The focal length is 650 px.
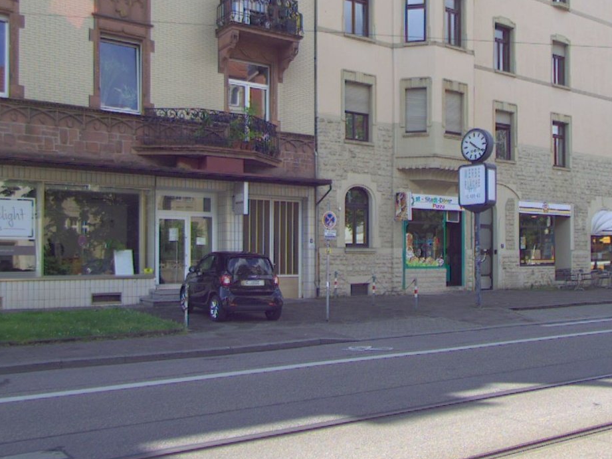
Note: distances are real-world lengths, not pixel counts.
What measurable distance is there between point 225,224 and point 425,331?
775 cm

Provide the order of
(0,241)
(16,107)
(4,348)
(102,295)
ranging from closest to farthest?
(4,348), (16,107), (102,295), (0,241)

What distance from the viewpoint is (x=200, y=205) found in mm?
21113

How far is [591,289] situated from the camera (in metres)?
25.2

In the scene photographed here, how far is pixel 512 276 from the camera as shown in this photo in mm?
27030

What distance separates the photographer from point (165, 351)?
10.8m

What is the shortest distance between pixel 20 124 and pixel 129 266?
4.46m

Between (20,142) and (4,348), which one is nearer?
(4,348)

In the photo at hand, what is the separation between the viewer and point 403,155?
23.2m

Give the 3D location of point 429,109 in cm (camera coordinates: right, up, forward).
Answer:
(433, 404, 2303)

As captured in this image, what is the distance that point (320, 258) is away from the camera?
69.9ft

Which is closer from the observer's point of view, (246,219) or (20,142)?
(20,142)

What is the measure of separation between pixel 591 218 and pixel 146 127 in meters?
21.3

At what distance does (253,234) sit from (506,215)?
11835 mm

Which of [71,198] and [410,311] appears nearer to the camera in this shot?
[410,311]

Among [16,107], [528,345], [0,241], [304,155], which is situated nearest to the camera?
[528,345]

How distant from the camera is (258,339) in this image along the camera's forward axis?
1205 cm

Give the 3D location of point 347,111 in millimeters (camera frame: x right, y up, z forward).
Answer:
(1457, 3923, 22875)

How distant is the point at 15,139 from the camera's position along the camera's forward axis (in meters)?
16.2

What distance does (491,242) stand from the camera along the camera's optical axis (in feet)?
86.9

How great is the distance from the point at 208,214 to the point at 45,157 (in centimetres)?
552

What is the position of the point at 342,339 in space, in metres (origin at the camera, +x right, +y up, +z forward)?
(0.69, -2.01, 12.37)

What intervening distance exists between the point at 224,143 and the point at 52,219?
6.98 metres
